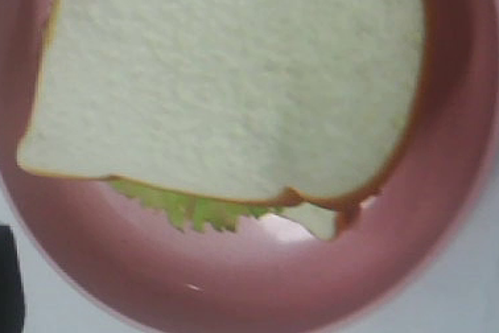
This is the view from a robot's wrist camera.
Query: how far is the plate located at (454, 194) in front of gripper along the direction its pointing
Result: Approximately 9.2cm
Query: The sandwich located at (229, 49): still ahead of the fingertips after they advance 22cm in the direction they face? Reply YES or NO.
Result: NO
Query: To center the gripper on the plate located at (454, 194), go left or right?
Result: Right
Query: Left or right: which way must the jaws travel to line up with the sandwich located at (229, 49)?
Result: Left
